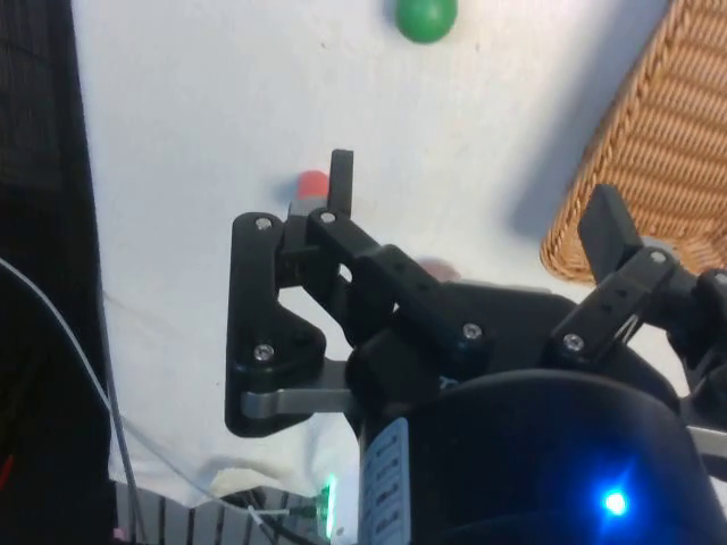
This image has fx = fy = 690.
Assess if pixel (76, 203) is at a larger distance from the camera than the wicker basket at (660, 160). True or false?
true

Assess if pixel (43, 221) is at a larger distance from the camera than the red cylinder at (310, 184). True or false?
true

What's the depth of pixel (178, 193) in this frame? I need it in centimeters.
around 60.8 centimeters

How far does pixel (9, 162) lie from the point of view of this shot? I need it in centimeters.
around 140.4 centimeters

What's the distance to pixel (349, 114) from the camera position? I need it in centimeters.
around 55.1 centimeters

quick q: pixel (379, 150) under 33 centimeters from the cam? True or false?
false

